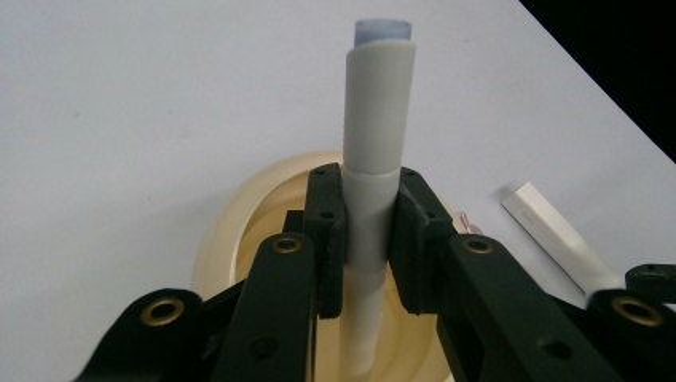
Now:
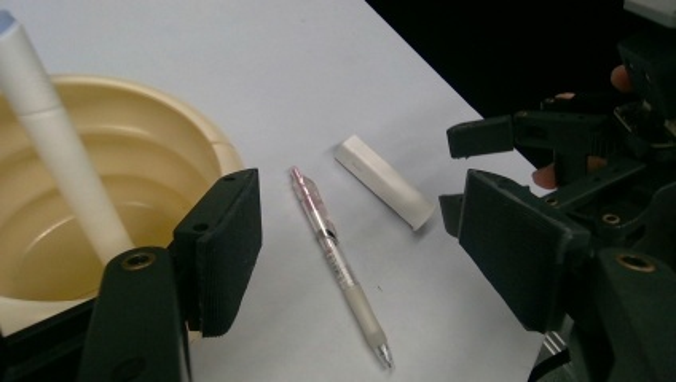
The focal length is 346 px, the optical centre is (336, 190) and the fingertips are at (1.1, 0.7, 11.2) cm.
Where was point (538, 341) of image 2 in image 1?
out of view
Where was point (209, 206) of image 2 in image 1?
[515, 325]
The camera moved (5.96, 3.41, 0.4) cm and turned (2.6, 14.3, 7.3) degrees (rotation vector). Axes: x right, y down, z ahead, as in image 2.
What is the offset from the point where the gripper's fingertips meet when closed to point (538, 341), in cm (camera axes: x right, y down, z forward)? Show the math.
Same point in image 1: out of view, so can't triangulate
Depth by eye: about 27.1 cm
Right of the camera: about 16.0 cm
Down from the camera: about 12.0 cm
Offset = (right, down, depth) - fingertips = (16.0, 12.0, 27.1) - (1.1, 0.7, 11.2) = (14.9, 11.3, 15.9) cm
Would closing now pinch that exact spot? no
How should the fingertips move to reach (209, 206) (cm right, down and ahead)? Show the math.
Same point in image 1: (515, 325)
Lens distortion: small
Without the rotation = (515, 325) rotated by (-2.6, -14.3, -7.3) degrees = (433, 313)
Parallax in x = 433 - 209 = 224 px
Pixels from centre = 433 - 336 = 97 px
Depth = (focal length * move right - pixels from centre * move ahead) / parallax = (346 * 5.96 - 97 * 0.4) / 224 = (2062.16 - 38.8) / 224 = 2023.36 / 224 = 9.0 cm
Right of the camera = (x - centre x) * depth / focal length = (209 - 336) * 9.0 / 346 = -3.3 cm
Down from the camera = (y - centre y) * depth / focal length = (206 - 190) * 9.0 / 346 = 0.4 cm
Offset = (right, down, depth) - fingertips = (-3.3, 0.4, 9.0) - (1.1, 0.7, 11.2) = (-4.4, -0.3, -2.2) cm
Would closing now pinch that exact spot? maybe
